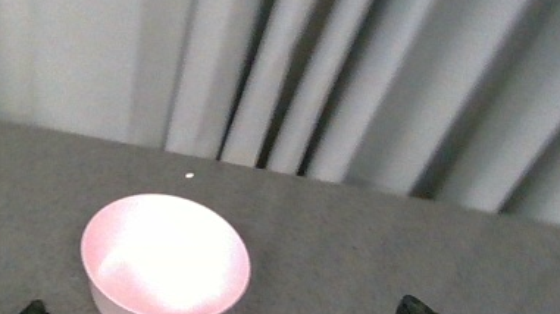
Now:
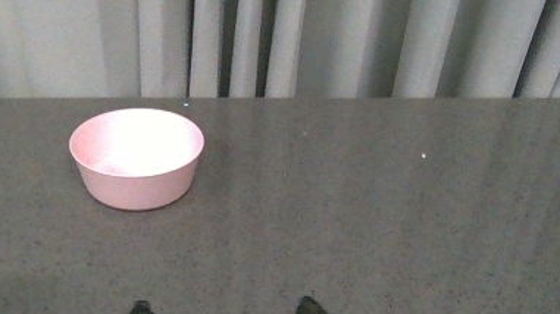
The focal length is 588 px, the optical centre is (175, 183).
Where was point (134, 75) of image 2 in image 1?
[162, 126]
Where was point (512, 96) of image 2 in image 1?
out of view
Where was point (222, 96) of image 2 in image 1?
[260, 166]
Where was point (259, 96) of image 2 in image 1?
[302, 173]
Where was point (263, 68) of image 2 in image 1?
[313, 142]
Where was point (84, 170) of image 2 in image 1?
[96, 290]
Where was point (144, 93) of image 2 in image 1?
[170, 147]
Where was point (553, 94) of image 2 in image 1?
out of view
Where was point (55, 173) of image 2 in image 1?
[53, 259]
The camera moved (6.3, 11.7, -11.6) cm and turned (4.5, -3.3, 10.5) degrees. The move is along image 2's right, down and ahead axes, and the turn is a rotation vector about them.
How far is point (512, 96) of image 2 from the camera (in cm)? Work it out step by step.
In image 1: out of view, so can't triangulate
Depth ≈ 71.6 cm
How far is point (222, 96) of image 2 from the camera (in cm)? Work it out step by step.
In image 1: (260, 166)
Lens distortion: small
Corrected for the turn = (260, 166) rotated by (-4.5, 3.3, -10.5) degrees = (294, 194)
Disparity in y = 194 - 96 = 98 px
Pixels from centre = 194 - 183 = 11 px
Depth = (focal length × move down - pixels from centre × move ahead) / disparity = (588 × 11.7 - 11 × (-11.6)) / 98 = (6879.6 - (-127.6)) / 98 = 7007.2 / 98 = 71.5 cm
